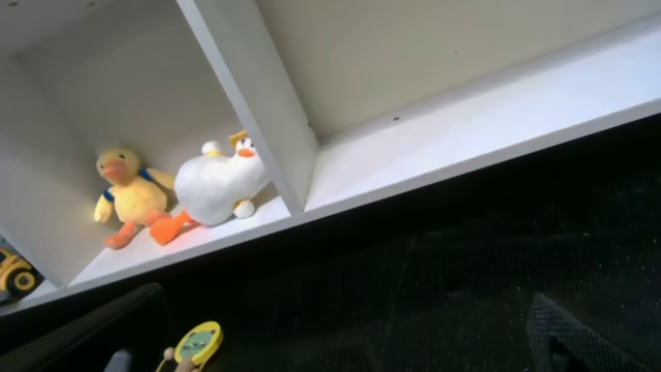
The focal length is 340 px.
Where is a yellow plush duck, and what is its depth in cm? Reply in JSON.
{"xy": [136, 195], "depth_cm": 44.6}
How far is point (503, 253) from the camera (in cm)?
30.1
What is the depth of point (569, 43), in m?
0.42
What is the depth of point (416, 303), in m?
0.29
